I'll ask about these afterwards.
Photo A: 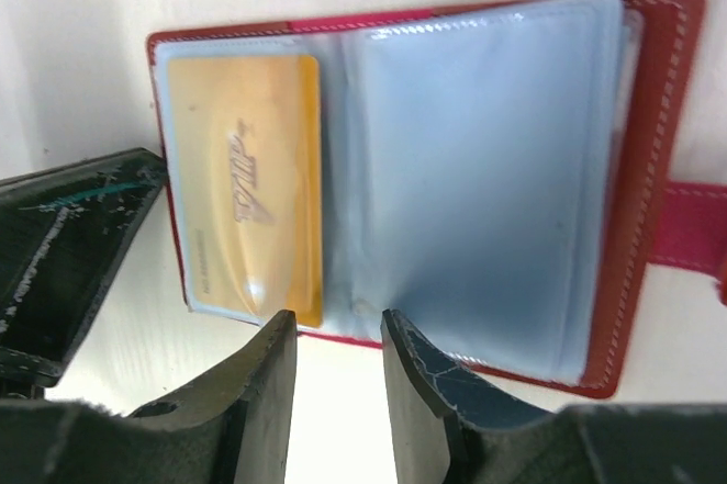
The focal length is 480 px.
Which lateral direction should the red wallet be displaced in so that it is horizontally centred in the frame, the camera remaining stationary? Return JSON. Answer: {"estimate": "left"}
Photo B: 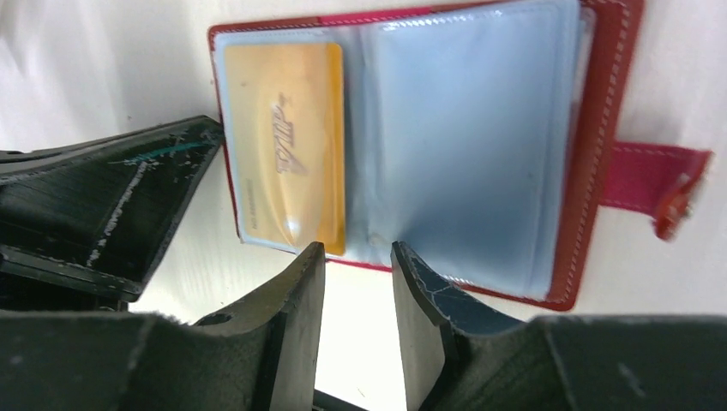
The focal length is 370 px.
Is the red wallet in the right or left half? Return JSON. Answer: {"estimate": "right"}
